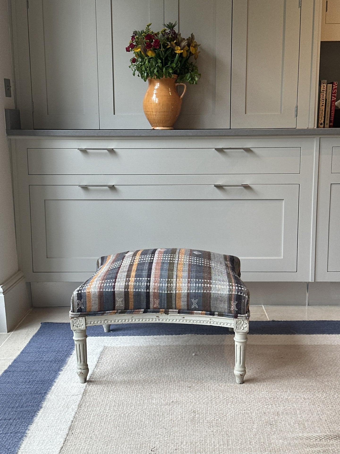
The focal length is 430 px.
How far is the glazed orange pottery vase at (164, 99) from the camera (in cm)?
249.6
